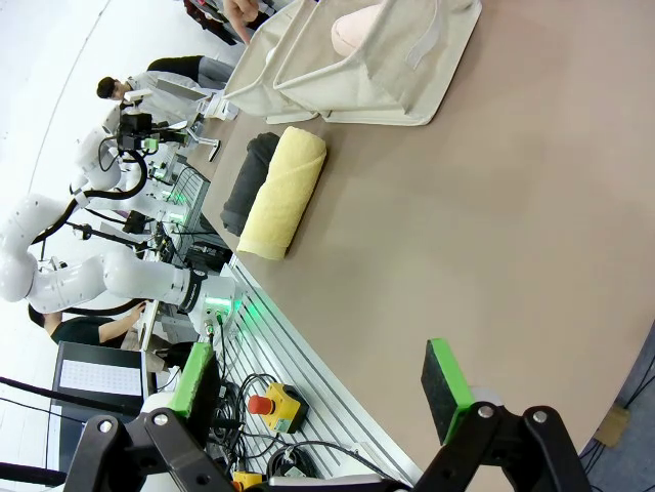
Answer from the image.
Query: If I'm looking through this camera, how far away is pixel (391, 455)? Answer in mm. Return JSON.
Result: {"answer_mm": 493}
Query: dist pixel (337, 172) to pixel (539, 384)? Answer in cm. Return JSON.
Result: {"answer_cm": 41.6}
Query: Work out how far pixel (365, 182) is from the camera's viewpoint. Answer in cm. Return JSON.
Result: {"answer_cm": 49.6}
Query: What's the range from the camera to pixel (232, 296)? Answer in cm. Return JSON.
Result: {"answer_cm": 106.4}
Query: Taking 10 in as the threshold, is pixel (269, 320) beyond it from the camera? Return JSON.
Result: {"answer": true}
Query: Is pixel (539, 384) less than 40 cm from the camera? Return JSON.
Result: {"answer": true}
